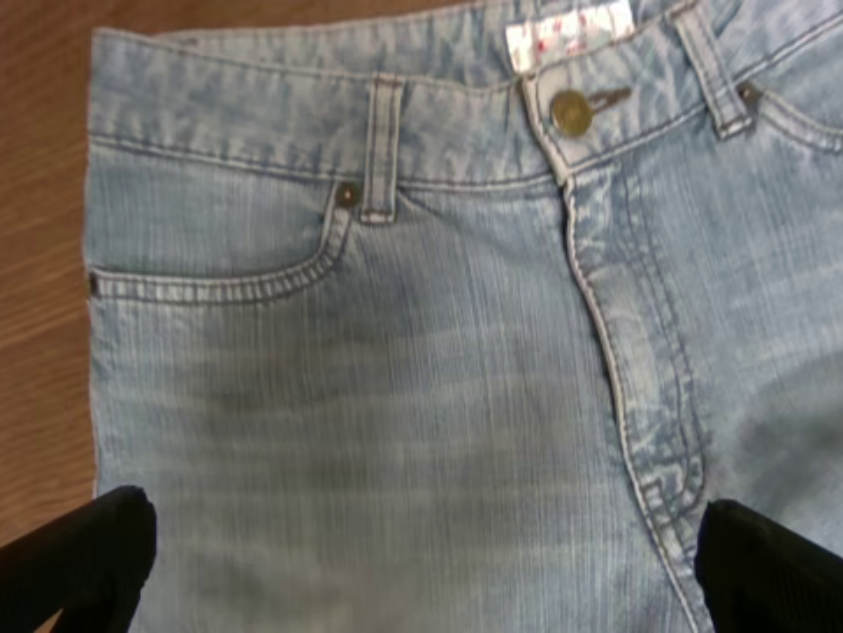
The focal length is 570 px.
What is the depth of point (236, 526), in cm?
24.9
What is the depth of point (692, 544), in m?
0.238
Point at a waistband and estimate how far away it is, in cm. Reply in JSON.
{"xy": [246, 97], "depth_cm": 23.4}
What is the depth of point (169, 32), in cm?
23.2
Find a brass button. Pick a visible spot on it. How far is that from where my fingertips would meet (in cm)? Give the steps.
Where the fingertips would meet: pixel (425, 520), depth ≈ 9.5 cm
Brass button: pixel (571, 108), depth ≈ 22.6 cm
Ahead = object depth − fingertip depth = 22.6 − 9.5 = 13.1 cm
Right of the fingertips ≈ 5.7 cm
Down from the fingertips ≈ -11.7 cm
Total distance = √(ahead² + right² + down²) = √(13.1² + 5.7² + (-11.7)²) = 18.5 cm
